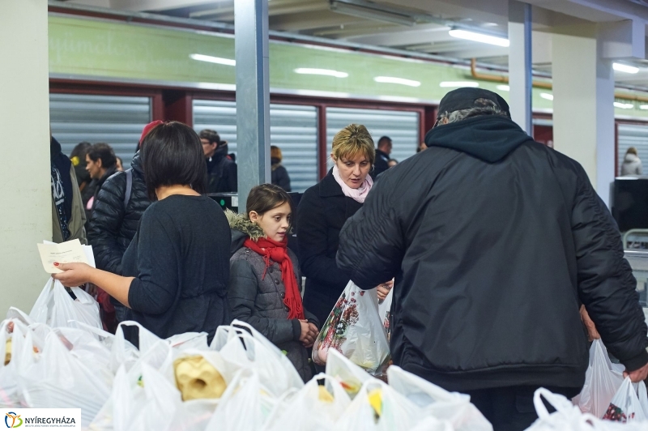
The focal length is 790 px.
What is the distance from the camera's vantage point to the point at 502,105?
2262 millimetres

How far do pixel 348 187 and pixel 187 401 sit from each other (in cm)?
173

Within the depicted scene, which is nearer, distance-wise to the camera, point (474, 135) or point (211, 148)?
point (474, 135)

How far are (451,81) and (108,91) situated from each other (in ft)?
21.0

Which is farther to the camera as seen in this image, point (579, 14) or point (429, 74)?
point (429, 74)

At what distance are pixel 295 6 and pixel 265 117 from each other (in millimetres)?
4796

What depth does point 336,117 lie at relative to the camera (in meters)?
10.9

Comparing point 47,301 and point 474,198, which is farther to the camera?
point 47,301

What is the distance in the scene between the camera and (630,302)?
218 cm

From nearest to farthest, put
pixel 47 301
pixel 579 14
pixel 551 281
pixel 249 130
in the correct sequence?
pixel 551 281
pixel 47 301
pixel 249 130
pixel 579 14

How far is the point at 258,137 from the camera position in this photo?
3.95 metres

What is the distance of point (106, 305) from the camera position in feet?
13.2

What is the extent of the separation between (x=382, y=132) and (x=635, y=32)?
4954 mm

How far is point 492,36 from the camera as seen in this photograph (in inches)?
366

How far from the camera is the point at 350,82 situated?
35.8 feet

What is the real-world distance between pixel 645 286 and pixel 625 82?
14.3 m

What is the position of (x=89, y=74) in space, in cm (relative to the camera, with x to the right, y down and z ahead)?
(-234, -141, 782)

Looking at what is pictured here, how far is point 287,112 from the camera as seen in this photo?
1019cm

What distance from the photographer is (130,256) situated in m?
2.53

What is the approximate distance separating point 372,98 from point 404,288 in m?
9.24

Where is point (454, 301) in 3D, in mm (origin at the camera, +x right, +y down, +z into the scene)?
(338, 224, 2039)

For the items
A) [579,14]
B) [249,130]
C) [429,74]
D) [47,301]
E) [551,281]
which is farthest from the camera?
[429,74]

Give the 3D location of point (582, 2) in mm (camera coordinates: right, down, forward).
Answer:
(2083, -1718, 6320)
